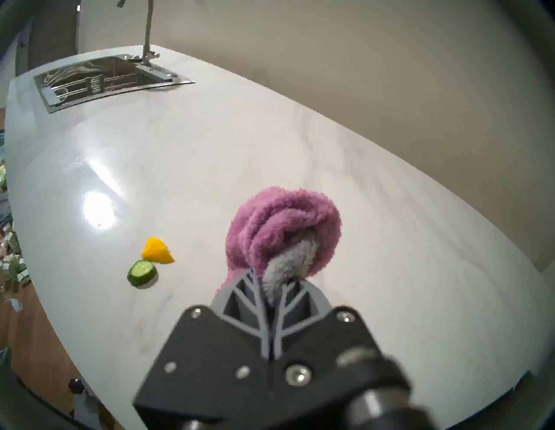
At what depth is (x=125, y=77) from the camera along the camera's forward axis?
2.141ft

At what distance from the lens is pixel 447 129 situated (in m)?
0.650

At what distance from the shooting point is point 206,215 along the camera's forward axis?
28.4 centimetres

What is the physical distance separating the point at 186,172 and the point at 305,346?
32.9 cm

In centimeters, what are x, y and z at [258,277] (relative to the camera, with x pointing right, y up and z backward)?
(-0.8, -3.1, -9.9)

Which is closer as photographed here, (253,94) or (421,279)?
(421,279)

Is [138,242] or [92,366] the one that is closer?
[92,366]

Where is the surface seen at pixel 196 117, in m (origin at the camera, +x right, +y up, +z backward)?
(-0.181, 0.223, -0.474)

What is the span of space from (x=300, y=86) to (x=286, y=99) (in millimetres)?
176

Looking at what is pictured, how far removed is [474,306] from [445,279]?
2.92 inches

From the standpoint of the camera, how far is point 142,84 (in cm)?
65.6

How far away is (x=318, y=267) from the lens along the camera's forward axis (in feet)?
0.388

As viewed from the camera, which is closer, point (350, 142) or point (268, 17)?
point (350, 142)

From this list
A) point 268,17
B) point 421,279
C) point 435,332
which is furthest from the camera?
point 268,17

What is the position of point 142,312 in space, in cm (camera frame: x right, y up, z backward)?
(-12.3, -9.4, -18.1)

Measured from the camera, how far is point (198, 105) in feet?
1.719

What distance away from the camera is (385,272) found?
297 millimetres

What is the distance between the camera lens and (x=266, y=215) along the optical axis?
100 millimetres

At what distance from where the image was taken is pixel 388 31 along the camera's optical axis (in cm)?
58.6

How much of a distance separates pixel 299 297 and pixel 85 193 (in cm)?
31.9

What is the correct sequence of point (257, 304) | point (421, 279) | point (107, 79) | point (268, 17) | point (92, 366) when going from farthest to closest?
point (268, 17)
point (107, 79)
point (421, 279)
point (92, 366)
point (257, 304)

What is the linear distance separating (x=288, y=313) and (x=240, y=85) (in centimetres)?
84.7

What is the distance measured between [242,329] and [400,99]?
0.896 m
